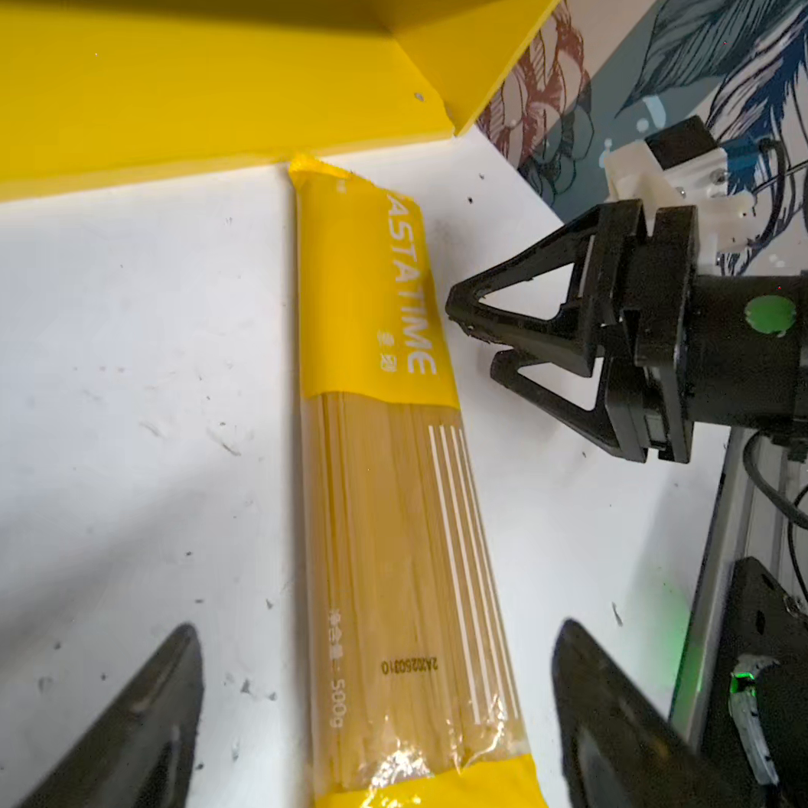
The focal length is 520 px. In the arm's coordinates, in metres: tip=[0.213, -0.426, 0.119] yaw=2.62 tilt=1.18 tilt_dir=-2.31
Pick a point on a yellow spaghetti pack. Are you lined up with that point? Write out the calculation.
Yellow spaghetti pack: at (420, 750)
Where the gripper would land if lowered straight down: (213, 706)
Offset right in the picture ≈ 0.066 m
Offset up in the picture ≈ -0.011 m
Picture right, in the arm's axes = (cos(yaw), sin(yaw)) = (cos(2.62), sin(2.62)) = (-0.867, 0.498)
Picture up, in the arm's axes = (-sin(yaw), cos(yaw)) = (-0.498, -0.867)
Move = offset right × picture right + offset up × picture up = 0.066 × (-0.867, 0.498) + (-0.011) × (-0.498, -0.867) = (-0.052, 0.042) m
Target = tip + move = (0.213, -0.426) + (-0.052, 0.042) = (0.161, -0.384) m
Distance to move = √((-0.052)² + 0.042²) = 0.067 m
Lined up (within 0.02 m)? 0.067 ≥ 0.02, so no
